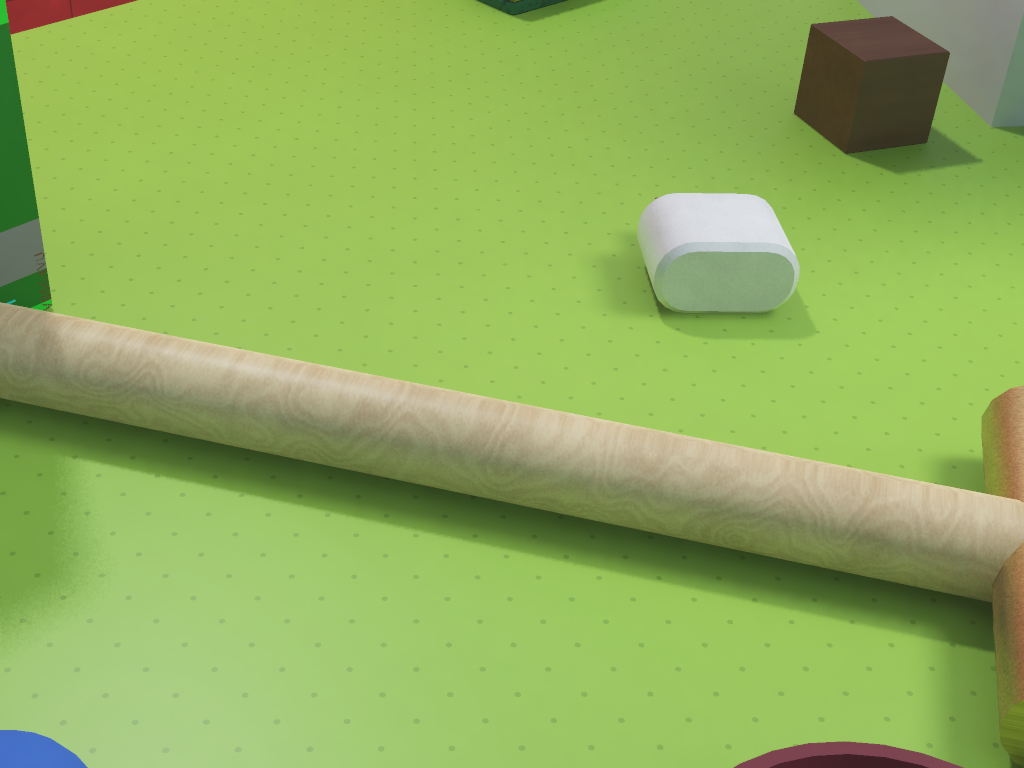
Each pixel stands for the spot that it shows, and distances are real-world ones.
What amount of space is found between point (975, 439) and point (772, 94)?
9.16 inches

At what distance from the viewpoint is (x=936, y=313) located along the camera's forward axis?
0.44 metres

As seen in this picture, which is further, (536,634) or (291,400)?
(291,400)

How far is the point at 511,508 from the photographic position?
349 millimetres

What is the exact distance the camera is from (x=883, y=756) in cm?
25.7

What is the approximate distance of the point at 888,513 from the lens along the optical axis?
320mm

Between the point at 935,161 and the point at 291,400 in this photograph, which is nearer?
the point at 291,400

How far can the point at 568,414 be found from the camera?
0.34 meters

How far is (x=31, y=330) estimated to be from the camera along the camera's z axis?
1.170 feet

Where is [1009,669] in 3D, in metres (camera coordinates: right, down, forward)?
(0.104, 0.060, 0.290)

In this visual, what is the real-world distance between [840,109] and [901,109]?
0.076 feet

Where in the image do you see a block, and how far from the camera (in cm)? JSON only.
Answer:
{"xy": [870, 83], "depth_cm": 51.5}

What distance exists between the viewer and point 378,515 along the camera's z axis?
34.4 centimetres

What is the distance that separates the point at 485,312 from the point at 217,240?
0.310ft

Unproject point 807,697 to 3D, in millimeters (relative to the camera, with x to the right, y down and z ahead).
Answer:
(65, 69, 304)

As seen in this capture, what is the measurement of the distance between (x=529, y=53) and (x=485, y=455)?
303 millimetres

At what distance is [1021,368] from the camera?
1.365 ft

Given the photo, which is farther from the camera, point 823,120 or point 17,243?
point 823,120
